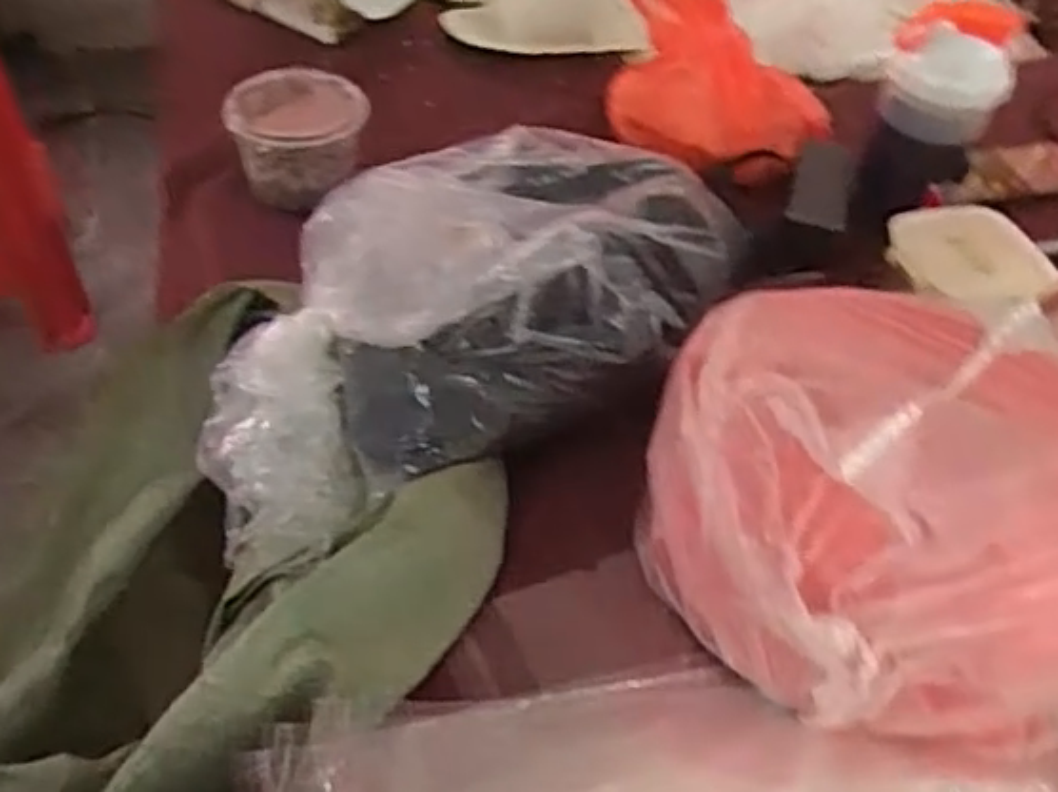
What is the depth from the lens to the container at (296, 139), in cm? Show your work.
Opposite edges: (221, 113), (370, 113)
Actual span parallel to the image plane ≈ 13.0 cm
Span in pixels = 370 − 221 = 149 px
Focal length ≈ 1060 px
Distance from the camera = focal length × actual span / span in pixels = 1060 × 13.0 / 149 = 92.5 cm
